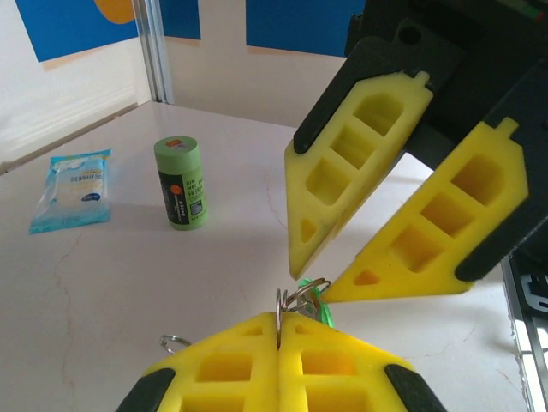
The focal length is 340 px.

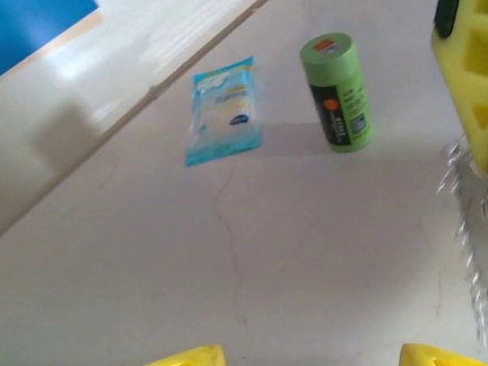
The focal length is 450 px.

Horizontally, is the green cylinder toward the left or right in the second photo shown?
right
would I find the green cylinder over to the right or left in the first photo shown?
left
